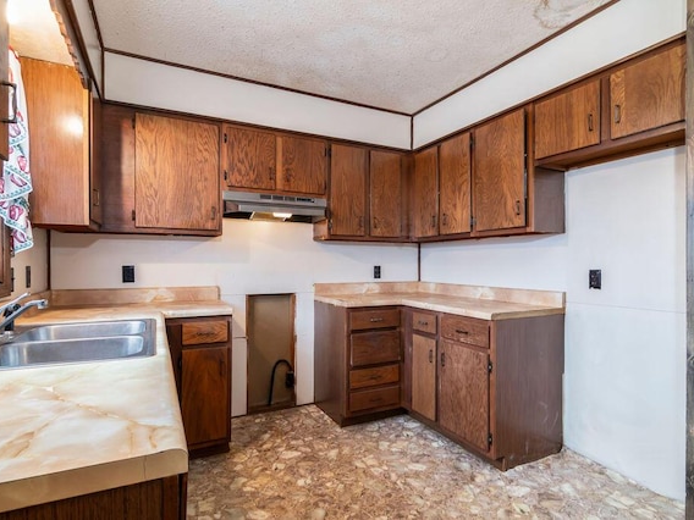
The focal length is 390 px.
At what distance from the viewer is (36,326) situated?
5.94 ft

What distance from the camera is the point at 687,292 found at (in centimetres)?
160

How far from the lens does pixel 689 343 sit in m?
1.61

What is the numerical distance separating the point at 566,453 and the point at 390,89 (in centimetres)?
283

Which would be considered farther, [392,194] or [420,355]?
[392,194]

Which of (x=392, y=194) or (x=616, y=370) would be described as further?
(x=392, y=194)

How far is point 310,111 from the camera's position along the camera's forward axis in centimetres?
318

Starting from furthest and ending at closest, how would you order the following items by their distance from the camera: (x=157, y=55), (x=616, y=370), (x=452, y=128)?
(x=452, y=128), (x=157, y=55), (x=616, y=370)

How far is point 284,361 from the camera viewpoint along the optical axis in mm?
3247

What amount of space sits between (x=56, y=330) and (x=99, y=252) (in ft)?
3.07

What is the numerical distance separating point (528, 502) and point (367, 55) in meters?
2.76

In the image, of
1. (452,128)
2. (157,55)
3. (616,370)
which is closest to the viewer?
(616,370)

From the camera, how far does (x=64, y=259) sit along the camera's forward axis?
2.56 meters

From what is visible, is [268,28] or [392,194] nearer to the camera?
[268,28]

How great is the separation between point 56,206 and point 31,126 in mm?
399

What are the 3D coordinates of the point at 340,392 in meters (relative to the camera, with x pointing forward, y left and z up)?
(2.86, 0.05, -0.96)

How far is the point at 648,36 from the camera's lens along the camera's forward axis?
1.87m

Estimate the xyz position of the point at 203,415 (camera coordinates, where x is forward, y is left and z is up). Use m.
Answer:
(2.41, 0.87, -0.95)

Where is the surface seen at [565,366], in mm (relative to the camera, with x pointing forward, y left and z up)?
(2476, -1385, -678)

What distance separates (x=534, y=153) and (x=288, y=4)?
163cm

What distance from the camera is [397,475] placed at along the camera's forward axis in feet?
7.24

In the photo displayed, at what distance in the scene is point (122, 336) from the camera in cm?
178

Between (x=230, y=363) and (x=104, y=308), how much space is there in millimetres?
838
